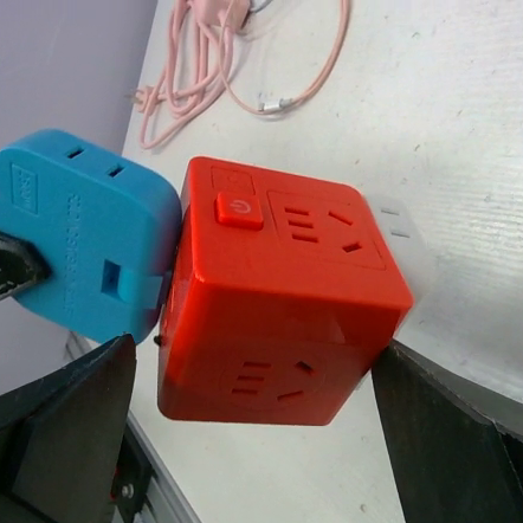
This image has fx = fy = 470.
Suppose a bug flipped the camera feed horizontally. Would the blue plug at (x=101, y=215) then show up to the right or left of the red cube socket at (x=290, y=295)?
Right.
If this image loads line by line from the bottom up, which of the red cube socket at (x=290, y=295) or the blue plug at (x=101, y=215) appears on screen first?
The red cube socket.
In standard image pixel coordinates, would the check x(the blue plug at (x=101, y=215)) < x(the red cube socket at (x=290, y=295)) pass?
Yes.
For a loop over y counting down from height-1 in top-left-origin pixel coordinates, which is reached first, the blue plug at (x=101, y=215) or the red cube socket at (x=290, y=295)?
The red cube socket.
